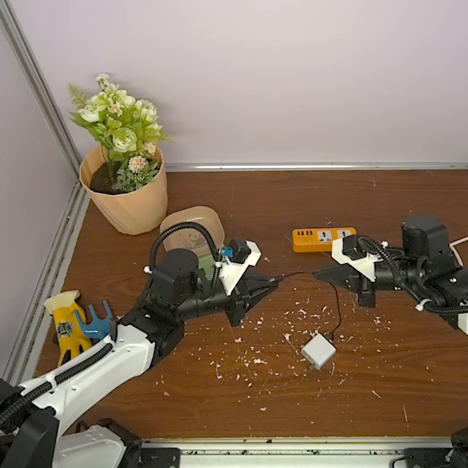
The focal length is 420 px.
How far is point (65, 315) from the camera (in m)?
0.919
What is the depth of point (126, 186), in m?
1.002
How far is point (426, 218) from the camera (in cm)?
65.8
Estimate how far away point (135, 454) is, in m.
0.662
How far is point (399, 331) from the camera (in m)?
0.917
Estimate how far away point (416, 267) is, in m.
0.633
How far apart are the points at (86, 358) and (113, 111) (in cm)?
55.7
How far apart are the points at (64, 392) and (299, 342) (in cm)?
53.8
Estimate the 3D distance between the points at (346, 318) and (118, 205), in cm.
57.7
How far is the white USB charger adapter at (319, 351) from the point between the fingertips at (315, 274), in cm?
21.1
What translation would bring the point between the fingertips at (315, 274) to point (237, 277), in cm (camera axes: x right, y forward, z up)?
-13.5, -6.4, 0.7
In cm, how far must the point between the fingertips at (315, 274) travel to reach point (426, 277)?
19.2
